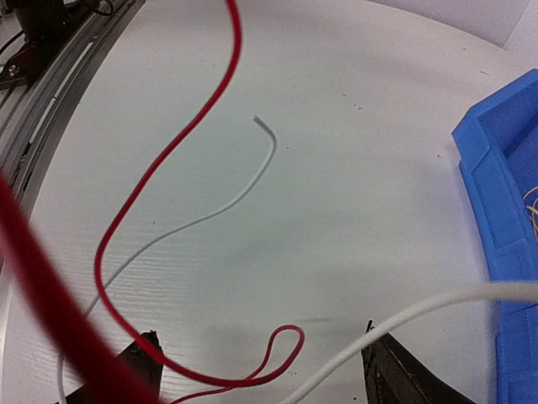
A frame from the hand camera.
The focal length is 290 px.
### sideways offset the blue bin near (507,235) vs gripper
0.161 m right.

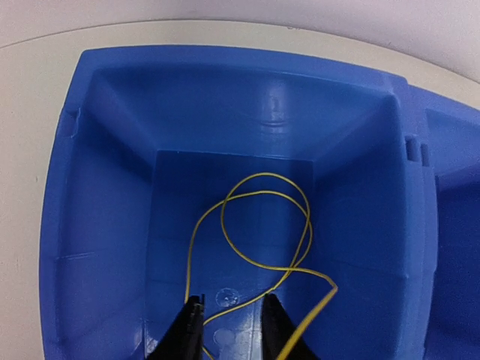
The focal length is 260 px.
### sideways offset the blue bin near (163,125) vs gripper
0.041 m left.

